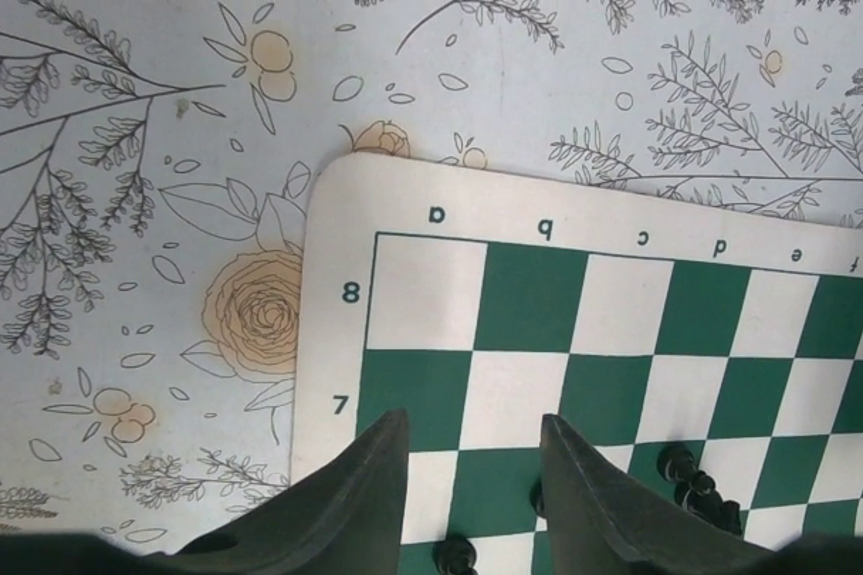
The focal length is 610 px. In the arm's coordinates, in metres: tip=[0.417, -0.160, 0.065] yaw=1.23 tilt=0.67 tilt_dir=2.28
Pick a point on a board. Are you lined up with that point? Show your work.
Board: pixel (747, 337)
Where the gripper would land if it went straight down: (414, 357)
Gap right in the picture ~ 0.139 m
Gap up in the picture ~ -0.006 m (measured in the arm's xy plane; from this camera angle, the point appears above the landing spot)
Picture right, in the arm's axes = (cos(yaw), sin(yaw)) = (cos(1.23), sin(1.23)) = (0.334, 0.942)
Picture up, in the arm's axes = (-sin(yaw), cos(yaw)) = (-0.942, 0.334)
Move = gap right * picture right + gap up * picture up = 0.139 * (0.334, 0.942) + (-0.006) * (-0.942, 0.334) = (0.052, 0.129) m
Target = tip + move = (0.417, -0.160) + (0.052, 0.129) = (0.469, -0.031) m
Distance to move = sqrt(0.052**2 + 0.129**2) = 0.139 m
Lined up (within 0.02 m)? 0.139 >= 0.02, so no
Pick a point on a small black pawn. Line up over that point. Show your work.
Small black pawn: pixel (454, 554)
Where the gripper would land if it went straight down: (414, 357)
Gap right in the picture ~ 0.012 m
Gap up in the picture ~ -0.074 m
Picture right, in the arm's axes = (cos(yaw), sin(yaw)) = (cos(1.23), sin(1.23)) = (0.334, 0.942)
Picture up, in the arm's axes = (-sin(yaw), cos(yaw)) = (-0.942, 0.334)
Move = gap right * picture right + gap up * picture up = 0.012 * (0.334, 0.942) + (-0.074) * (-0.942, 0.334) = (0.074, -0.013) m
Target = tip + move = (0.417, -0.160) + (0.074, -0.013) = (0.491, -0.173) m
Distance to move = sqrt(0.074**2 + (-0.013)**2) = 0.075 m
Lined up to begin with (within 0.02 m)? 0.075 >= 0.02, so no
